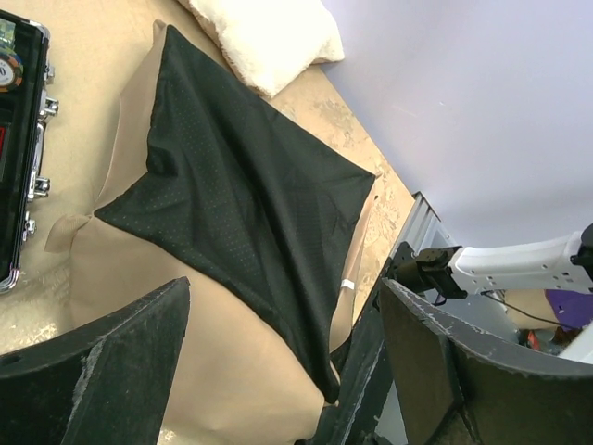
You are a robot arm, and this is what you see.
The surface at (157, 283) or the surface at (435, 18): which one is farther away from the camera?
The surface at (435, 18) is farther.
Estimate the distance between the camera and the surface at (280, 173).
It's 49 centimetres away.
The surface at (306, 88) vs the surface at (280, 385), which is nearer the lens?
The surface at (280, 385), by the look of it.
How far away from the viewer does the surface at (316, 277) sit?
46 centimetres from the camera.
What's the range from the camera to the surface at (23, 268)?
The surface at (23, 268) sits about 34 centimetres away.
